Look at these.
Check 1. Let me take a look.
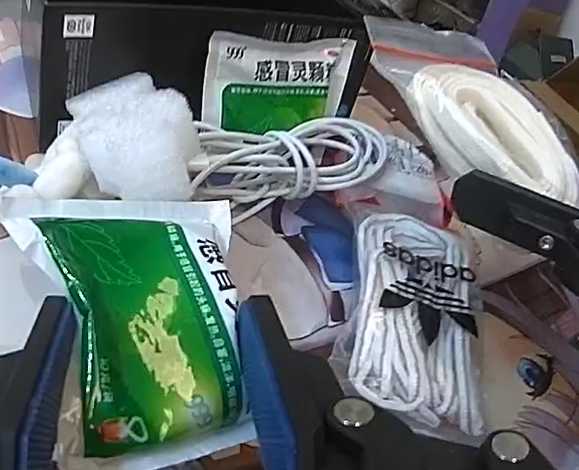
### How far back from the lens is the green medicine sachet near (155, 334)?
0.117m.

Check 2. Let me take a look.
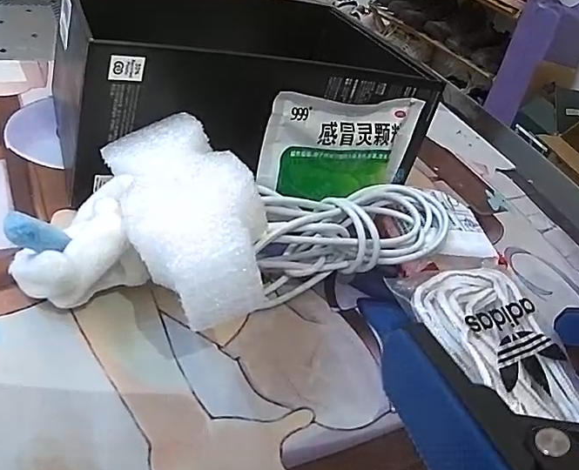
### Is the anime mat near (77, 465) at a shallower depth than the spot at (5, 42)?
Yes.

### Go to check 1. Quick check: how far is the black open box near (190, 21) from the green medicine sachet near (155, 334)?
0.149m.

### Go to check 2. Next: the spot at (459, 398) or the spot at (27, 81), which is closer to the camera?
The spot at (459, 398).

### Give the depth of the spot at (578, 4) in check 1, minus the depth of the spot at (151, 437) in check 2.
1.265m.

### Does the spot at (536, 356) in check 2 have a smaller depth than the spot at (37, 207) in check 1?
No.

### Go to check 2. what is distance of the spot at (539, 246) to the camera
0.325m.

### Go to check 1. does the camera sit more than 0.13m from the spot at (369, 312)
Yes.

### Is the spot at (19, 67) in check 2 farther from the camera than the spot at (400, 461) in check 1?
Yes.

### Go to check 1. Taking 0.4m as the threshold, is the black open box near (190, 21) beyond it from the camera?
No.

